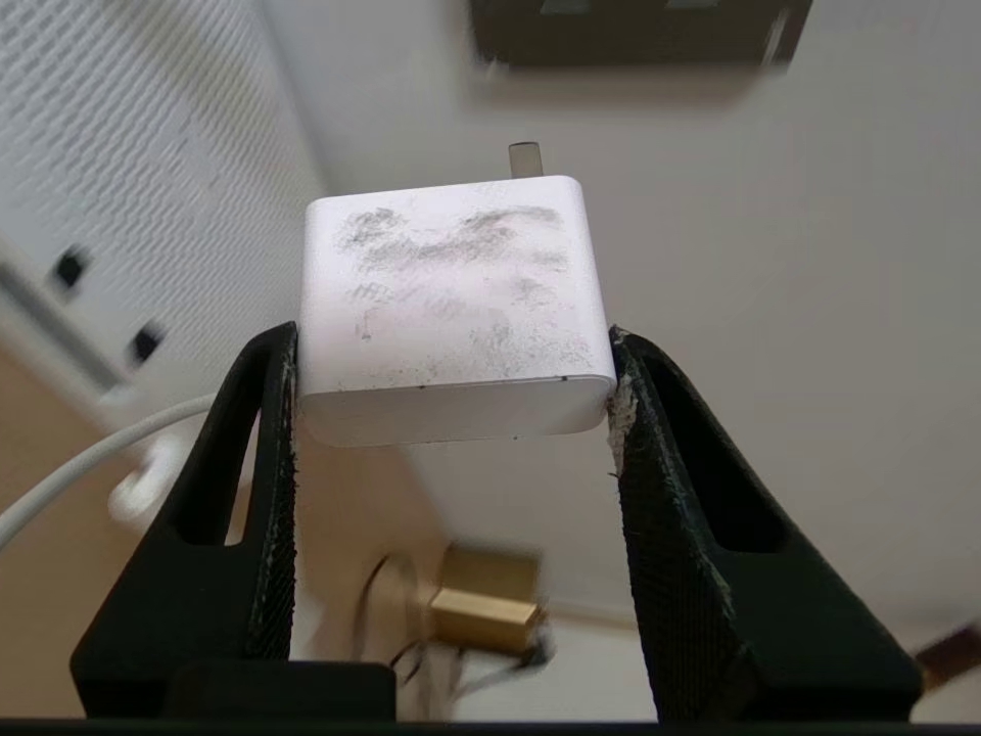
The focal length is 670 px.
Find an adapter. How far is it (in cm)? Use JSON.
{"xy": [452, 308], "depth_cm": 12.4}
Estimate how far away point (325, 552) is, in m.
0.417
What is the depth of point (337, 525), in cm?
43.5
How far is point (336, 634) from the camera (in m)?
0.437
